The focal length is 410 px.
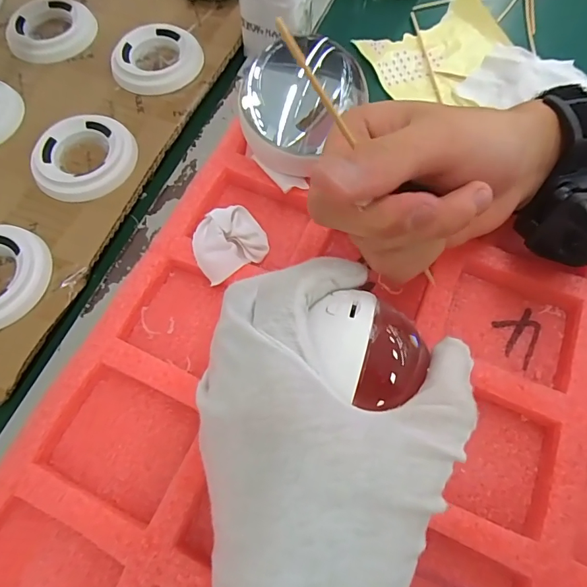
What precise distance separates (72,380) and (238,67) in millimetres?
280

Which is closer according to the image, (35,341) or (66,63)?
(35,341)

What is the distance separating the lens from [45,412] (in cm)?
20.3

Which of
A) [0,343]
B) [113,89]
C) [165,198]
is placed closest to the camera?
[0,343]

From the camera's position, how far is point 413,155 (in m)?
0.15

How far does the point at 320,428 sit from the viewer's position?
0.424 feet

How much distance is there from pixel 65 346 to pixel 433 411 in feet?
0.70

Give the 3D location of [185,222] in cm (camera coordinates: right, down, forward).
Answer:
(-6.5, -4.3, 24.8)

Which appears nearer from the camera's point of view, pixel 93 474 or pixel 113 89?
pixel 93 474

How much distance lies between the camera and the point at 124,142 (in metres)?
0.30

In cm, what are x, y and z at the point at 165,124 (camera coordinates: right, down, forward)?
(-9.6, -12.7, 31.1)

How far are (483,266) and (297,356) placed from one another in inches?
5.89

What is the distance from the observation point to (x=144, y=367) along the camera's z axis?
0.21 meters

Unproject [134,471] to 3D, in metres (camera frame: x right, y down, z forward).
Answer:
(-0.079, 0.088, 0.205)

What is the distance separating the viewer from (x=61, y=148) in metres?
0.30

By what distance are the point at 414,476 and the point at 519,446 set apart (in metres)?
0.11

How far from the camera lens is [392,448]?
13.6 centimetres

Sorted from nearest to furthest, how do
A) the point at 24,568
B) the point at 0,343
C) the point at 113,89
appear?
the point at 24,568 < the point at 0,343 < the point at 113,89

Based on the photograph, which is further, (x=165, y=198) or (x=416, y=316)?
(x=165, y=198)

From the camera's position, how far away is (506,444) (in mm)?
210

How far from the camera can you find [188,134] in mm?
317

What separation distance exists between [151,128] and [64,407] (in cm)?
20.7

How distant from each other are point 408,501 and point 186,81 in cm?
32.7
